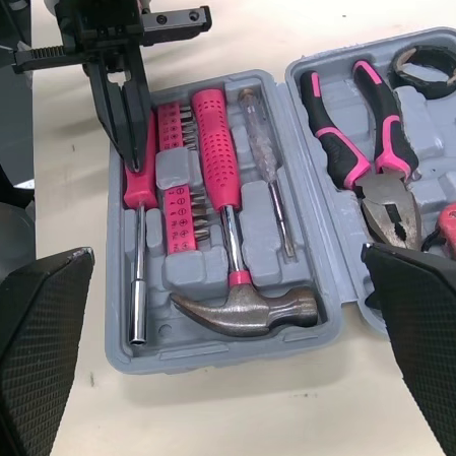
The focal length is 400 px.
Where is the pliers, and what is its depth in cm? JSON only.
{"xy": [389, 208], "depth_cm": 20.9}
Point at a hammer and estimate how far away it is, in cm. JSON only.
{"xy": [247, 313], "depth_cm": 19.6}
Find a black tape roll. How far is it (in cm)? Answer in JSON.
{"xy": [426, 56], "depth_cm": 26.7}
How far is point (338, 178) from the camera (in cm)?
22.6
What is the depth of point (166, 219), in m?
0.236
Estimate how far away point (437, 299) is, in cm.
7.0
